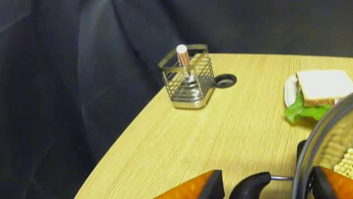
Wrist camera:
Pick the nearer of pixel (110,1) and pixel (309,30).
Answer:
pixel (309,30)
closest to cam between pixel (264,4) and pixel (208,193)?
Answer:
pixel (208,193)
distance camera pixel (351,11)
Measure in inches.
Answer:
12.4
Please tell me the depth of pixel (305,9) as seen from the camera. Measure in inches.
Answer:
15.3
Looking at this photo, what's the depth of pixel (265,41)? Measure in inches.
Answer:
20.4
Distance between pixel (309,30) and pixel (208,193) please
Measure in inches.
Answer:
20.8
